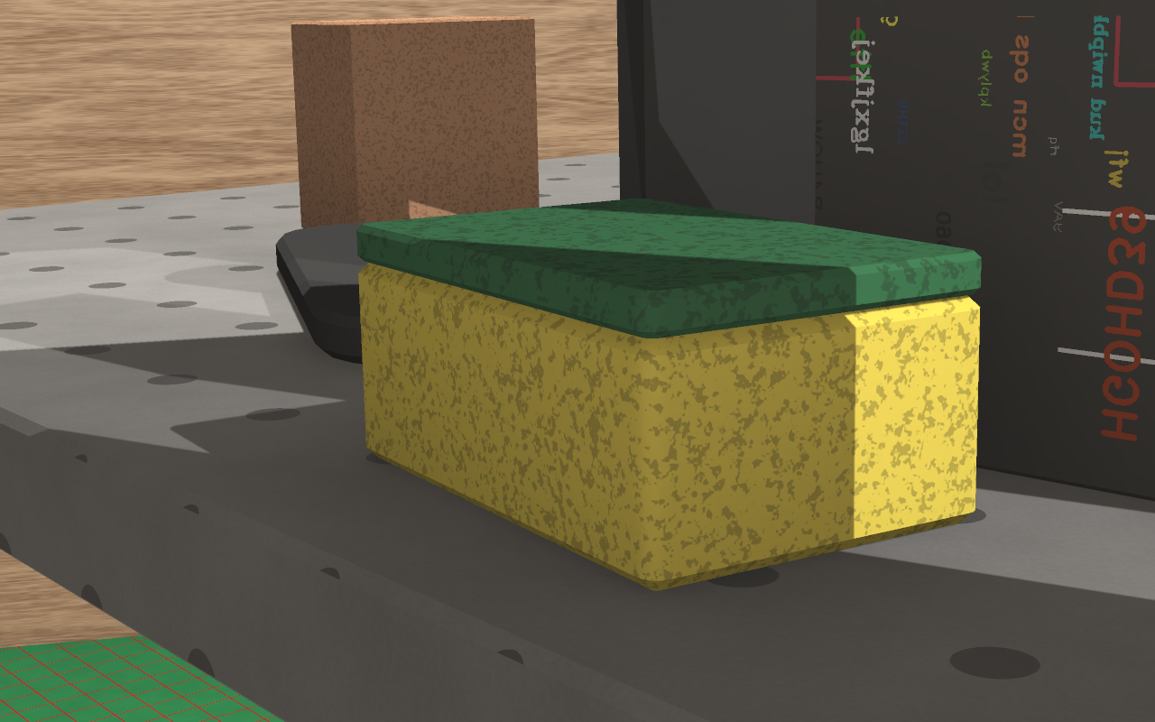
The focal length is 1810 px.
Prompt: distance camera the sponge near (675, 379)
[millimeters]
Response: 226mm.

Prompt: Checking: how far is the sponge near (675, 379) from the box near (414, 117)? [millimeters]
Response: 356mm.

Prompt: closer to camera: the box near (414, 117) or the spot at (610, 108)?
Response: The box near (414, 117).

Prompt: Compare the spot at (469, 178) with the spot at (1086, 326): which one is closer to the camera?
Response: The spot at (1086, 326).

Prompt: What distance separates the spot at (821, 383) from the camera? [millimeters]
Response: 238mm.

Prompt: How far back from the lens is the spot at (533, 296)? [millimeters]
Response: 245mm.

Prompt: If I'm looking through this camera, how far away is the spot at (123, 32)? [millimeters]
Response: 2685mm.

